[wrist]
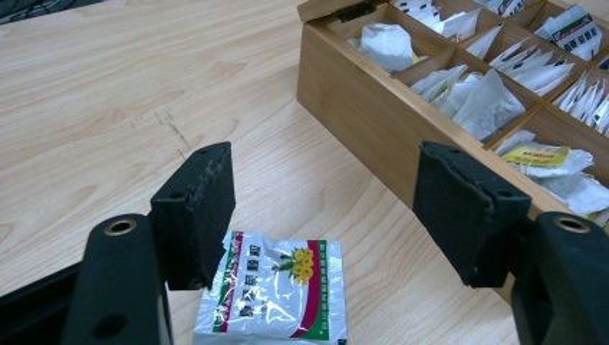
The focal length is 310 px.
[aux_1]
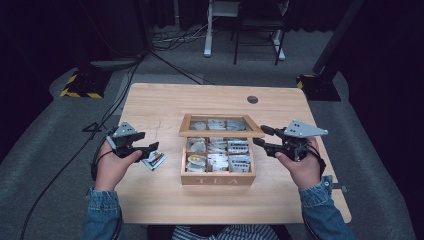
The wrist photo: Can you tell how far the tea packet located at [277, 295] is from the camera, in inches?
7.0
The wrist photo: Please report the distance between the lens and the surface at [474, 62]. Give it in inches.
8.5
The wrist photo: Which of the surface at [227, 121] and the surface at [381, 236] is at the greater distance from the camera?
surface at [227, 121]
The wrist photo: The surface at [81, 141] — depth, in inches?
9.5
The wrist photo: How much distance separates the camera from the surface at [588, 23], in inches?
10.2
